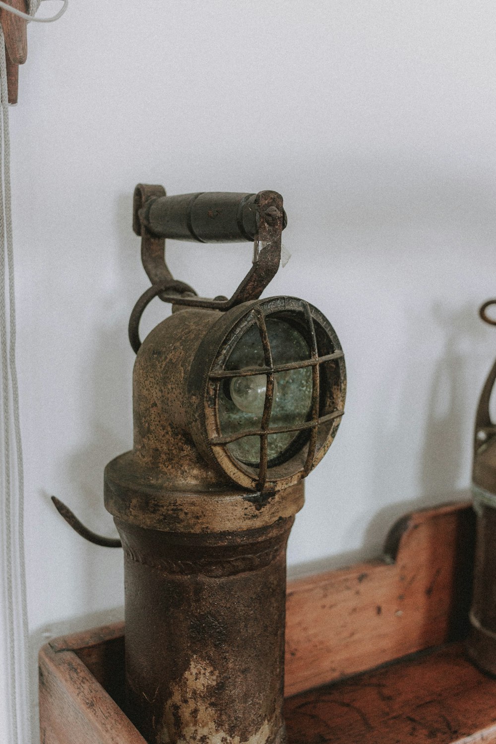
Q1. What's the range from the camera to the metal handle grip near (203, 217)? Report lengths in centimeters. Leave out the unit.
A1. 70.2

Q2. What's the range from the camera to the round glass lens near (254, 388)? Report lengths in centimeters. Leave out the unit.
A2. 68.0

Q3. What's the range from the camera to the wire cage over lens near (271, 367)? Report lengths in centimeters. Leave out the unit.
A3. 64.2

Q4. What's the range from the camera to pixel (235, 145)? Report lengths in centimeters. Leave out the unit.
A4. 85.5

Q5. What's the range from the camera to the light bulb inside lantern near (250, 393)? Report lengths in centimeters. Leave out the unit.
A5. 68.1

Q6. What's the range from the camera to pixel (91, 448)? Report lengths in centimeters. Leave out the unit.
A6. 83.7

